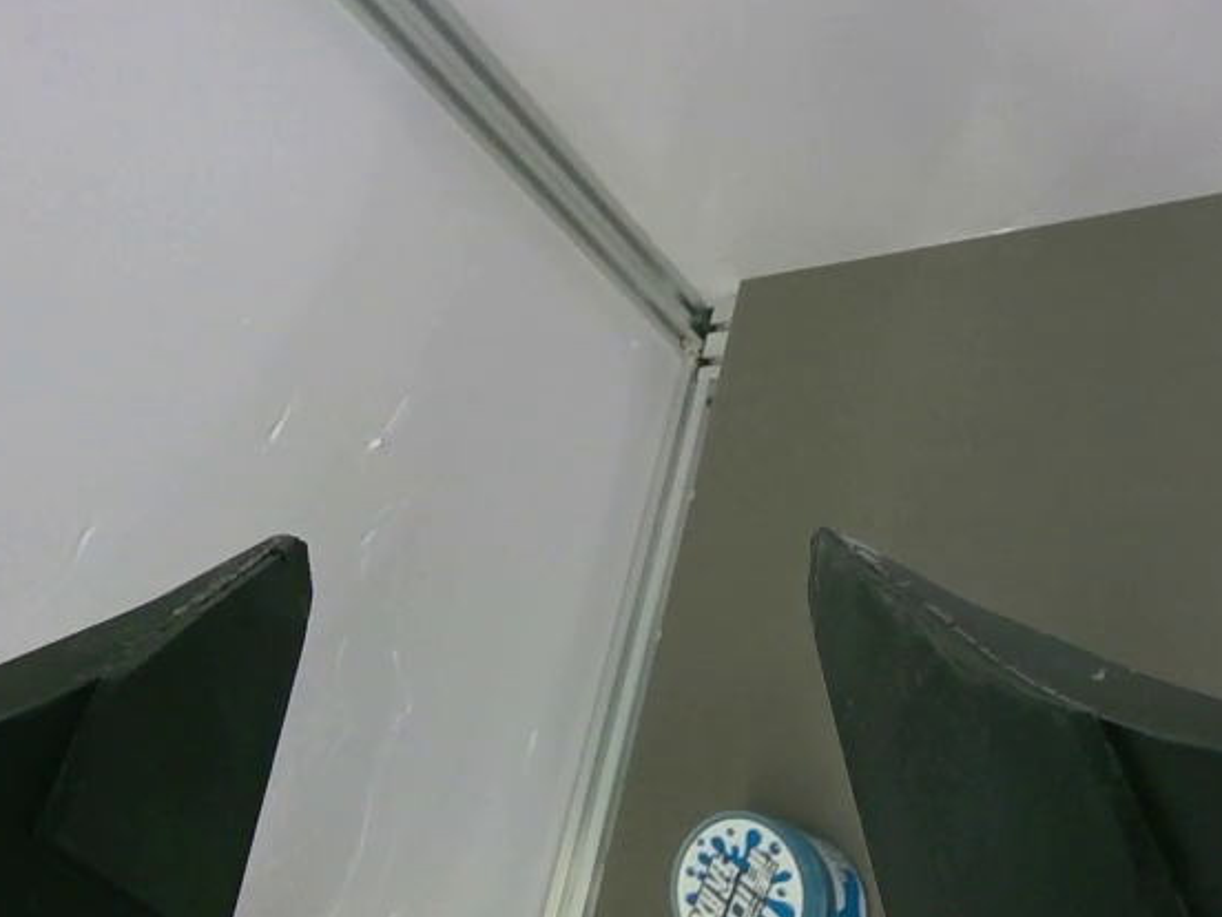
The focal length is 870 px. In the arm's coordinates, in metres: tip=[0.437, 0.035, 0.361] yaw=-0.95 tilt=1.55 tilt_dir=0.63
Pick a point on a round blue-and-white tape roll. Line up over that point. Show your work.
Round blue-and-white tape roll: at (771, 898)
Where the gripper would land: (1016, 896)
Error right in the picture ~ -0.081 m
Error up in the picture ~ -0.003 m
Picture right, in the arm's axes = (cos(yaw), sin(yaw)) = (cos(-0.95), sin(-0.95)) = (0.582, -0.813)
Picture up, in the arm's axes = (-sin(yaw), cos(yaw)) = (0.813, 0.582)
Move = error right * picture right + error up * picture up = -0.081 * (0.582, -0.813) + (-0.003) * (0.813, 0.582) = (-0.050, 0.064) m
Target = tip + move = (0.437, 0.035) + (-0.050, 0.064) = (0.387, 0.099) m
Length of the move = sqrt((-0.050)**2 + 0.064**2) = 0.081 m
Already lined up (within 0.02 m)? 0.081 >= 0.02, so no
